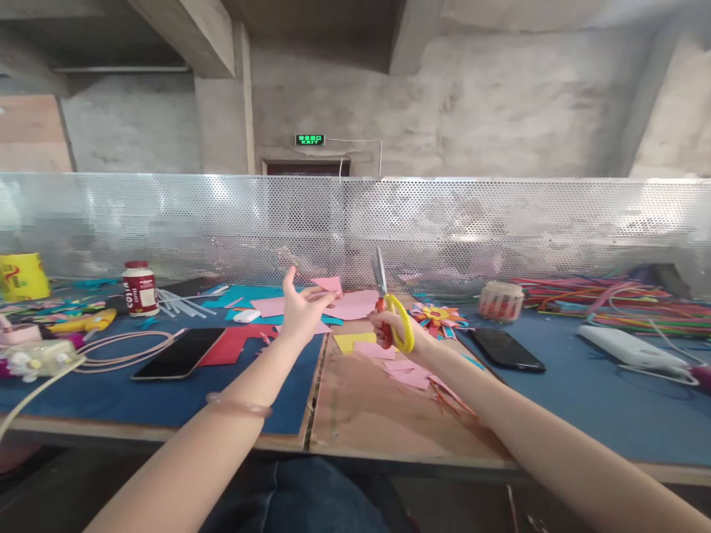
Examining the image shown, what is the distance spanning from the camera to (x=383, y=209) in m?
0.76

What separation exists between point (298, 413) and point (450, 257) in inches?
28.95

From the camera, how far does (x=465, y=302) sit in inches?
30.18

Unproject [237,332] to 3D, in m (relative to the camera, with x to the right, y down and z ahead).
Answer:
(-0.237, 0.176, 0.446)

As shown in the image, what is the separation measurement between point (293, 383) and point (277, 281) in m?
0.59

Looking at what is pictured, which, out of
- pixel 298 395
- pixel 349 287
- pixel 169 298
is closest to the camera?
pixel 298 395

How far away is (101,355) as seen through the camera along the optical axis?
1.120ft

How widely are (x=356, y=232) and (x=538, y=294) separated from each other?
604mm

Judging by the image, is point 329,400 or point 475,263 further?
point 475,263

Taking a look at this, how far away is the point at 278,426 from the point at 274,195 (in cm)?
83.5

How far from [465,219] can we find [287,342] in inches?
28.51

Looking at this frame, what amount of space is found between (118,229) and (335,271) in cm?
104.6

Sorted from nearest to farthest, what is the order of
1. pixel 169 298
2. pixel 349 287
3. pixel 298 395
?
pixel 298 395
pixel 169 298
pixel 349 287

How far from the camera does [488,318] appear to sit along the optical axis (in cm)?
62.6

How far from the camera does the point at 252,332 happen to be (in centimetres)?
45.3

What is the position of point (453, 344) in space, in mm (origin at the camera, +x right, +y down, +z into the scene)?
(190, 206, 484)

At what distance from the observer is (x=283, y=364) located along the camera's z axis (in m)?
0.28

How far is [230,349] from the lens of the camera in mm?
383

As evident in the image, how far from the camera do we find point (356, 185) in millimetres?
729

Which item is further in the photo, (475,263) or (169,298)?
(475,263)

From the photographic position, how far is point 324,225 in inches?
30.44

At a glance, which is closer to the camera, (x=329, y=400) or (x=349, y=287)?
(x=329, y=400)

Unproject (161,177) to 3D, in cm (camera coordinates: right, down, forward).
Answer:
(-80.9, -49.7, 89.1)
